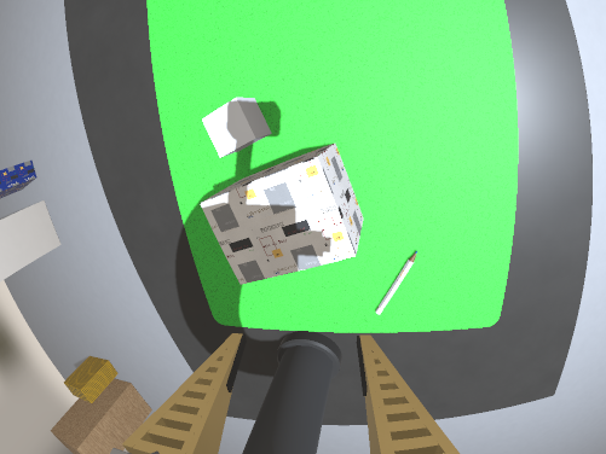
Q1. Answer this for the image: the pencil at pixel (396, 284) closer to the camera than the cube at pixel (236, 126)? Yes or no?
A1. No.

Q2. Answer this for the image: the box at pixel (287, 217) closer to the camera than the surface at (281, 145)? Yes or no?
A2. Yes.

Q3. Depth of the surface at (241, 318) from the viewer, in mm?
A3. 422 mm.

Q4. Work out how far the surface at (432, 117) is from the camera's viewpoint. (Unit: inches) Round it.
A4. 10 in.

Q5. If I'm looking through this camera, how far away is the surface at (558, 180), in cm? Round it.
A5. 25 cm.

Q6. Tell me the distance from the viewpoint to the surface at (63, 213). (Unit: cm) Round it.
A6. 173 cm.

